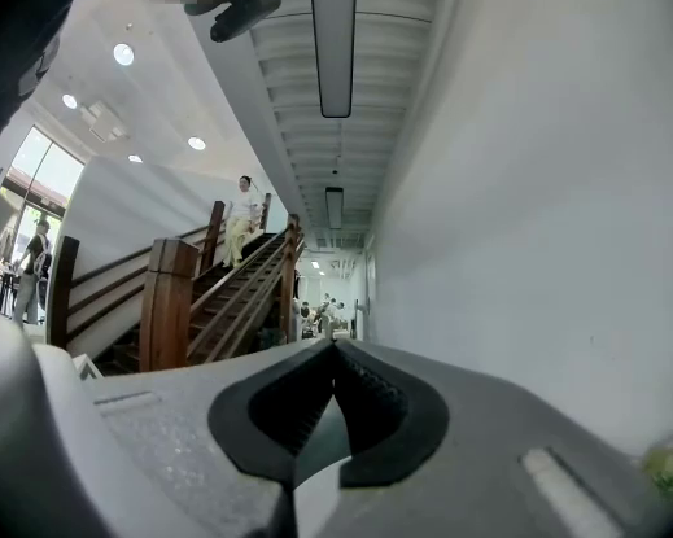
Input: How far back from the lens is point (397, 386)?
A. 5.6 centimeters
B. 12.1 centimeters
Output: A.
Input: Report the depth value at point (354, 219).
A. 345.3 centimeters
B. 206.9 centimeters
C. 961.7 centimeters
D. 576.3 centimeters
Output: A.
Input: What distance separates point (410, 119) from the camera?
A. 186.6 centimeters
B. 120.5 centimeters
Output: B.
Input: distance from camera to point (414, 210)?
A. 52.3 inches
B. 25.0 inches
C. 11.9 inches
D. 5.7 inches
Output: A.
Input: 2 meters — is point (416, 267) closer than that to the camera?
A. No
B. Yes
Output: B.
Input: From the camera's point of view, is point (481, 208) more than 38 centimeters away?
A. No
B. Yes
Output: B.
